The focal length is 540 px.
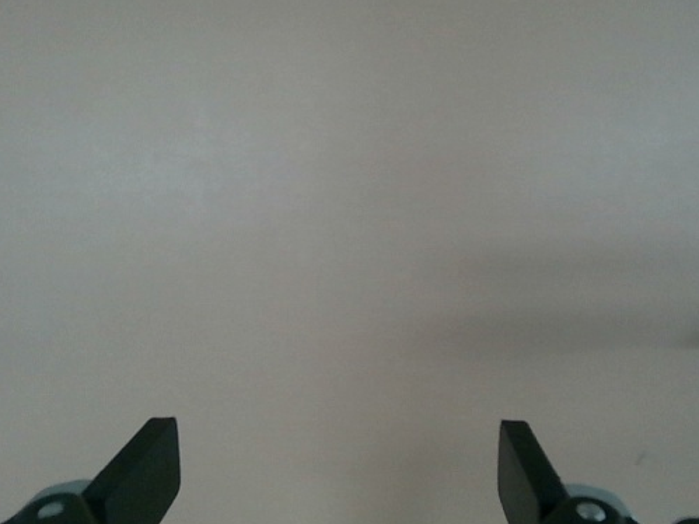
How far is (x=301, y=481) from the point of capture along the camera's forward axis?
684 mm

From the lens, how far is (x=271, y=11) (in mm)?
626

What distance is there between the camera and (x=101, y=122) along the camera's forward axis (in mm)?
642

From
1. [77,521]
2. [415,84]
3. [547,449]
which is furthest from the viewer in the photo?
[547,449]

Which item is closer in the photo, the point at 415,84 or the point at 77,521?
the point at 77,521

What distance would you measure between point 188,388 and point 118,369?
3.45 inches

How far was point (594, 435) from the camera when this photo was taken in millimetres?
674

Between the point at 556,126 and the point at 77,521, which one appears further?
the point at 556,126

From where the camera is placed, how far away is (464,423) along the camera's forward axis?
0.674m

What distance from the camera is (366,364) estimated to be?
2.192 feet

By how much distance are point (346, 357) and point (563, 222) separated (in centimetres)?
31.2

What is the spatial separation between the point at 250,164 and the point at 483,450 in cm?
45.4

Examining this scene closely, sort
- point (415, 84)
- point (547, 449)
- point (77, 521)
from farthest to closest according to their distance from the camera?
point (547, 449)
point (415, 84)
point (77, 521)

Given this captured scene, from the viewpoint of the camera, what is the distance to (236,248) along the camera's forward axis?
2.150 feet

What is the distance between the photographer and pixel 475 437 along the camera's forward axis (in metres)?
0.676

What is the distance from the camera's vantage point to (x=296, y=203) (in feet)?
2.129

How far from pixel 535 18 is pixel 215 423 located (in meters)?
0.623

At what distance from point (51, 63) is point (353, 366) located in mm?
504

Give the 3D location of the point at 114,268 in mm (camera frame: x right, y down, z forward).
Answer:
(-281, 7, 659)

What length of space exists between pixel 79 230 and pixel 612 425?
69.7cm

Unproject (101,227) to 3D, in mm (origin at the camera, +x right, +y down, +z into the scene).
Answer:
(-294, -41, 655)

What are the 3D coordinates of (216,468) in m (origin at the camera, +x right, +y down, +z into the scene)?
(-0.164, 0.255, 0.684)

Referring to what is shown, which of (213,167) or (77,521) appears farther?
(213,167)
